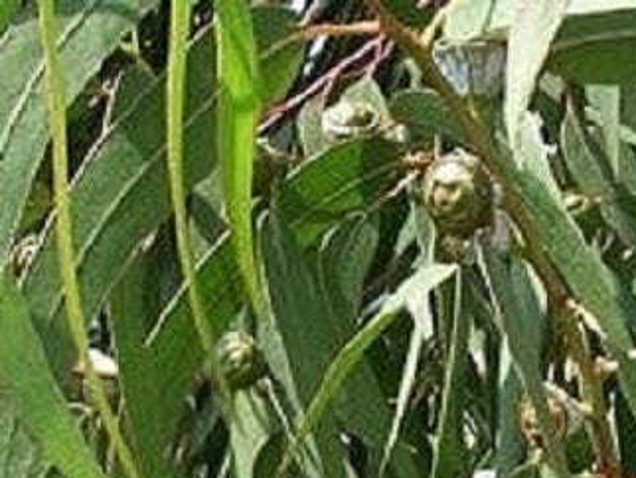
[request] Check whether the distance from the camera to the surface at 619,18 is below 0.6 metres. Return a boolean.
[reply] false
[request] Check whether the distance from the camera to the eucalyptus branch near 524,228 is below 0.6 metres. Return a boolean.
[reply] false
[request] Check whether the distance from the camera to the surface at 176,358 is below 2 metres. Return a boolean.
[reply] true
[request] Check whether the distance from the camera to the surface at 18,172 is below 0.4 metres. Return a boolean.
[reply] false
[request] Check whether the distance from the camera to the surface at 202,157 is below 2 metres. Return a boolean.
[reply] true
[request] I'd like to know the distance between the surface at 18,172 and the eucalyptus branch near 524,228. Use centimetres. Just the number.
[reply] 13.7
